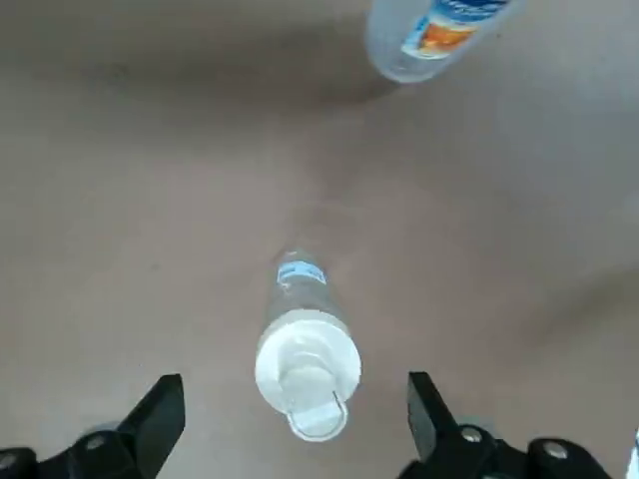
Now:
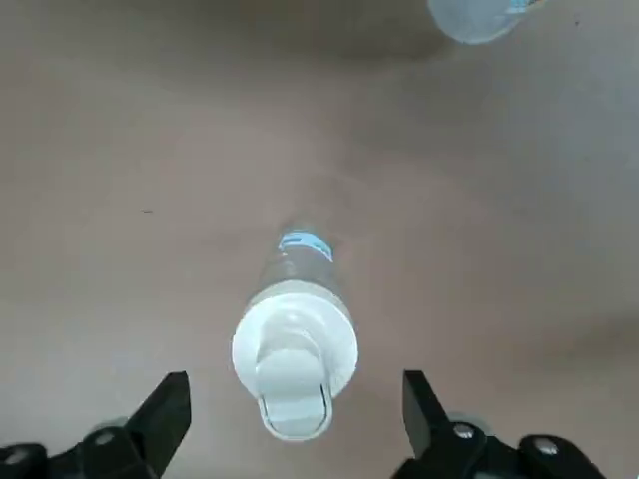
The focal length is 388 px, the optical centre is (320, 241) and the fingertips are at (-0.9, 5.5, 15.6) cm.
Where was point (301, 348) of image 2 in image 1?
[311, 366]
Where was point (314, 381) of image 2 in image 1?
[327, 390]
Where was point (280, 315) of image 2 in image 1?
[289, 341]
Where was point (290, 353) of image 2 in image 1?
[303, 371]
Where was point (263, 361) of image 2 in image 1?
[283, 381]
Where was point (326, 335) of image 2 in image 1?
[331, 351]
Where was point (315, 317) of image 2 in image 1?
[319, 338]
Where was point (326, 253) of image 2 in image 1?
[319, 277]
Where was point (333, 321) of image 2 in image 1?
[335, 338]
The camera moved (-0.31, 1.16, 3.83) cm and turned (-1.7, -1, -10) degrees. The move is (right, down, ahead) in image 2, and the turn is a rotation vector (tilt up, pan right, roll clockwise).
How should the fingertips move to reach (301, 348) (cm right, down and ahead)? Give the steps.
Match in image 1: (311, 366)
Lens distortion: small
With the camera's turn undone = (311, 366) rotated by (1.7, 1, 10) degrees = (297, 351)
Shift in x = 297 − 301 = -4 px, too small to triangulate
Depth by eye ≈ 14.3 cm
Right of the camera = (x − centre x) × depth / focal length = (301 − 320) × 14.3 / 388 = -0.7 cm
Down from the camera = (y − centre y) × depth / focal length = (348 − 241) × 14.3 / 388 = 3.9 cm
From the fingertips = (right, down, depth) − fingertips = (-0.7, 3.9, 14.3) − (-0.9, 5.5, 15.6) = (0.2, -1.6, -1.3) cm
Between the fingers? maybe
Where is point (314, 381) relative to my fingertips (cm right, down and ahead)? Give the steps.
Match in image 1: (327, 390)
Lens distortion: small
With the camera's turn undone = (327, 390) rotated by (1.7, 1, 10) degrees = (309, 377)
Shift in x = 309 − 314 = -5 px, too small to triangulate
Depth by eye ≈ 14.6 cm
Right of the camera = (x − centre x) × depth / focal length = (314 − 320) × 14.6 / 388 = -0.2 cm
Down from the camera = (y − centre y) × depth / focal length = (381 − 241) × 14.6 / 388 = 5.3 cm
From the fingertips = (right, down, depth) − fingertips = (-0.2, 5.3, 14.6) − (-0.9, 5.5, 15.6) = (0.7, -0.2, -1.0) cm
Between the fingers? yes
